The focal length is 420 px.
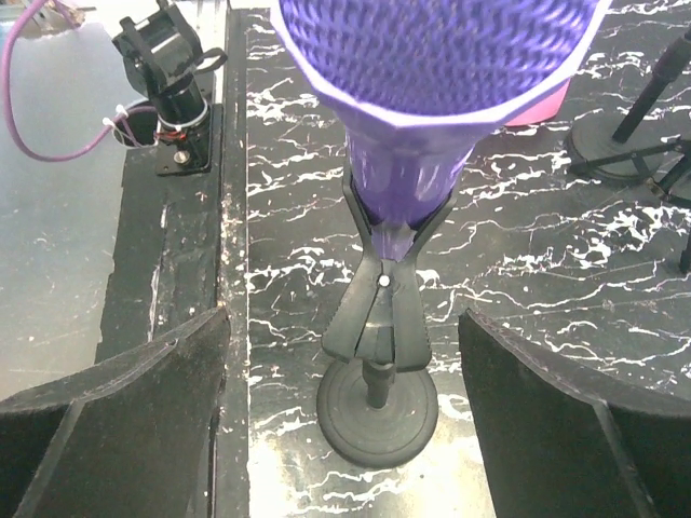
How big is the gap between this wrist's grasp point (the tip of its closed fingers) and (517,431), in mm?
69

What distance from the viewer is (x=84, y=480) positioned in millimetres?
68

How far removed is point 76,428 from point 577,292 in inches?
18.19

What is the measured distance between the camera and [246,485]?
1.191 feet

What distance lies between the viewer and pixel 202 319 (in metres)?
0.129

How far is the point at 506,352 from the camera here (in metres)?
0.103

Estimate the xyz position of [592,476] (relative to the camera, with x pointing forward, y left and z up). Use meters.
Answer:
(0.068, -0.040, -0.034)

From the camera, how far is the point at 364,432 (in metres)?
0.376

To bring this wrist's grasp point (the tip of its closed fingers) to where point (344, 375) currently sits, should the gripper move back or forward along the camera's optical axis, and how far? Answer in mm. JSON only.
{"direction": "forward", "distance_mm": 252}

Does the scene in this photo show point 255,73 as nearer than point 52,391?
No

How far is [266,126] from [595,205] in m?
0.421

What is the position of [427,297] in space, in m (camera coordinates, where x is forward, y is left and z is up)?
(0.438, -0.084, -0.035)

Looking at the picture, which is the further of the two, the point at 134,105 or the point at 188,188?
the point at 134,105

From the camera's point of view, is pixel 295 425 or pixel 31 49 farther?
pixel 31 49

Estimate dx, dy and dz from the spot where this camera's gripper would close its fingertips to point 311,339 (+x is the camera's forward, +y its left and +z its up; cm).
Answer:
(27.3, 3.3, -5.6)

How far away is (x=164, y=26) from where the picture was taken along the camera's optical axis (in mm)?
451

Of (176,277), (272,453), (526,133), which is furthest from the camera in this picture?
(526,133)

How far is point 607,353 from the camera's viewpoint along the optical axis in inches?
15.80

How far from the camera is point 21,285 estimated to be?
46.8cm

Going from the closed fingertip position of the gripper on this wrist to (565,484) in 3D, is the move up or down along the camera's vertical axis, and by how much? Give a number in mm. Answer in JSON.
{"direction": "down", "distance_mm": 20}

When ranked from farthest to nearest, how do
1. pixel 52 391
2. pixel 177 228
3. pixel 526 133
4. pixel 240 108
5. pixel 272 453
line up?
pixel 240 108 → pixel 526 133 → pixel 177 228 → pixel 272 453 → pixel 52 391

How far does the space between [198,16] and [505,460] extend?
0.810 metres

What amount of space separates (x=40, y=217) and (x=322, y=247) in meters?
0.352

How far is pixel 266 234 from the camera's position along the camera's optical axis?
19.05 inches

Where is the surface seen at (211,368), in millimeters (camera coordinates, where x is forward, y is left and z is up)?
(130, 42, -32)

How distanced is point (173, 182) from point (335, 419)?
1.152ft

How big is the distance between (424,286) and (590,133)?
0.971 ft
